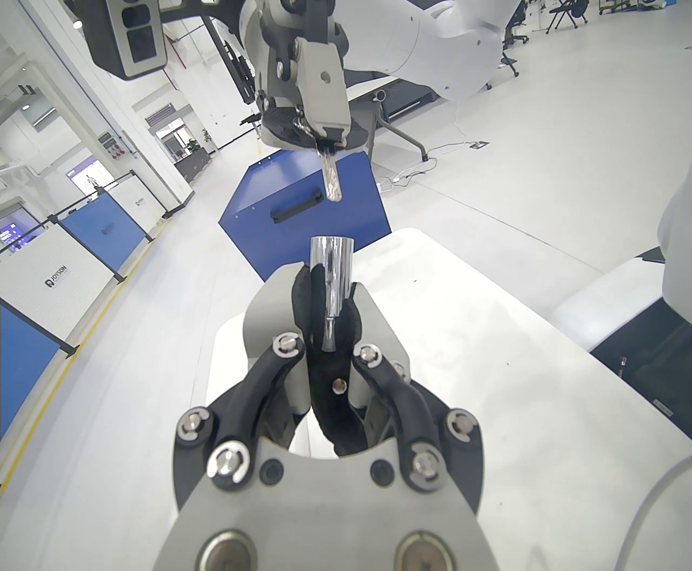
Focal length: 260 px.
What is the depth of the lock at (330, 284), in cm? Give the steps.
Actual size ≈ 4.9 cm
Edge pixels: (329, 351), (332, 236)
Size in the image = √((332 - 329)² + (351 - 236)²) = 115 px
Distance from the camera = focal length · actual size / size in the image = 260 · 4.9 / 115 = 11.1 cm
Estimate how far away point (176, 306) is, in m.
2.333
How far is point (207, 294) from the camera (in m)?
2.238
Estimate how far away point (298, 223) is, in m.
0.675
